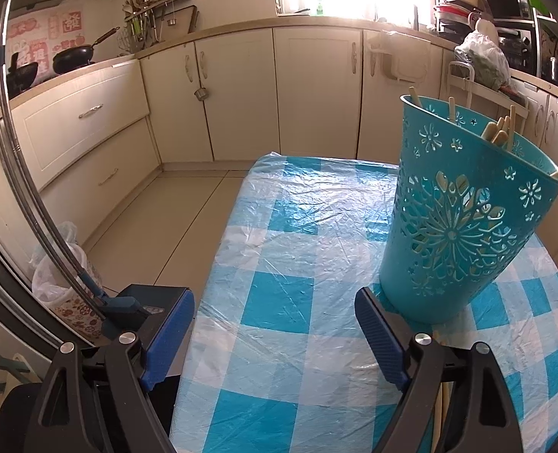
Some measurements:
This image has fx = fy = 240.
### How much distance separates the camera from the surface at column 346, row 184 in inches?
12.5

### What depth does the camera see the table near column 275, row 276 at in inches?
8.4

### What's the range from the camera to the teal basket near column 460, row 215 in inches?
3.8

